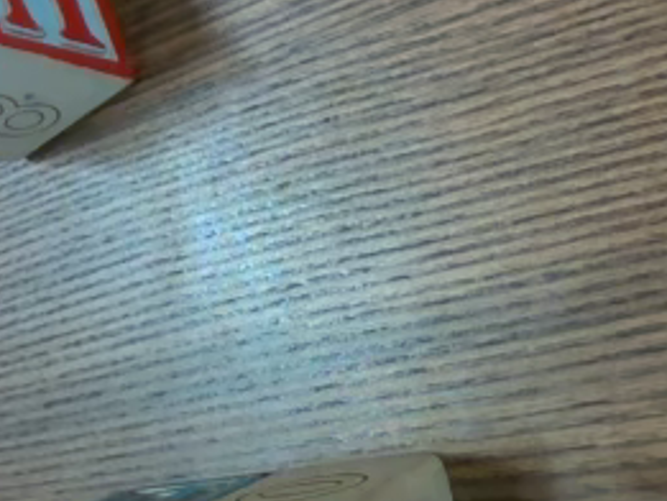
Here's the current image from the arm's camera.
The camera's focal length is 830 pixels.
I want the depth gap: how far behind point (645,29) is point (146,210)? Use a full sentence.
How much farther point (146,210) is than point (645,29) from the camera: 41 mm.
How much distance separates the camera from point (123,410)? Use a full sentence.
Relative to the camera, point (123,410) sits at a depth of 149 mm.
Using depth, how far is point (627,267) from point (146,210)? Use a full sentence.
From point (627,267) to point (146,210) it is 80 mm.
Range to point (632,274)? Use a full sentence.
The distance between the lens and point (632,274) is 105 mm.
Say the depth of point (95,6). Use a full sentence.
The image puts point (95,6) at a depth of 144 mm.
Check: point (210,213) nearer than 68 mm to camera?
Nope.
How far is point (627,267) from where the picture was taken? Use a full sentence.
Seen from the camera, point (627,267) lies at a depth of 106 mm.
